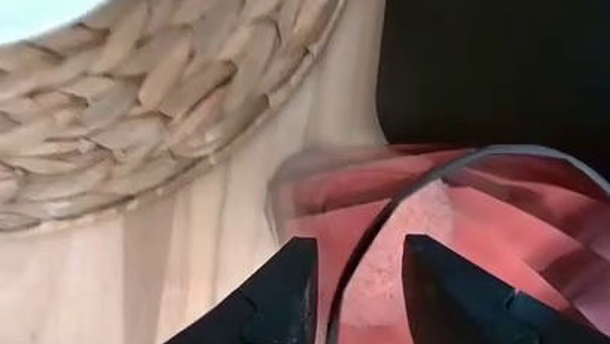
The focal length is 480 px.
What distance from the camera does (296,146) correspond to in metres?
0.266

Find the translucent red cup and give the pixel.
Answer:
(502, 244)

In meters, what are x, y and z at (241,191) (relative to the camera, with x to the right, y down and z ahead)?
(-0.034, 0.010, 0.261)

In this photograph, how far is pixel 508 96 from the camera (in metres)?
0.159

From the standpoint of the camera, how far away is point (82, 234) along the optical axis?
24.2cm

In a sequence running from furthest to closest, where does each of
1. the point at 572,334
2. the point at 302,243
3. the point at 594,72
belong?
the point at 594,72 > the point at 302,243 > the point at 572,334

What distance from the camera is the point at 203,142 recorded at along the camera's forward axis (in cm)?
24.4

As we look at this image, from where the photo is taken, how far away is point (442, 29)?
19.8 centimetres

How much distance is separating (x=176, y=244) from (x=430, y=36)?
0.163m

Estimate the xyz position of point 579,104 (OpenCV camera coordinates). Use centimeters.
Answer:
(7.8, -1.9, 13.3)

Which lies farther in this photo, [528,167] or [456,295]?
[528,167]

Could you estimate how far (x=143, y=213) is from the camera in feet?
0.815

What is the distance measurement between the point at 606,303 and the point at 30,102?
0.236 meters

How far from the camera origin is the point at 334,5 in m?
0.253

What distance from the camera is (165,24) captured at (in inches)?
9.10

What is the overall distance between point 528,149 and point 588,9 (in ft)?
0.148

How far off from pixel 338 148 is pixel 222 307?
0.677 ft

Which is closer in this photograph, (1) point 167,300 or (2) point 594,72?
(2) point 594,72
